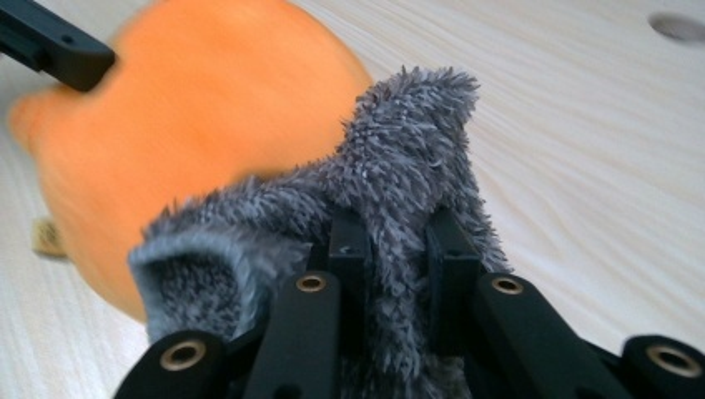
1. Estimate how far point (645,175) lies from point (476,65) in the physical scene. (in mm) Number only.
134
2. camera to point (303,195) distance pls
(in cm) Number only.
9.1
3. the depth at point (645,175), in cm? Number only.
21.0
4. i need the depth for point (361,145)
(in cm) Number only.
8.7
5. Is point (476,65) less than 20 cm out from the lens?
No
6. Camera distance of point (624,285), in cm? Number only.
17.0
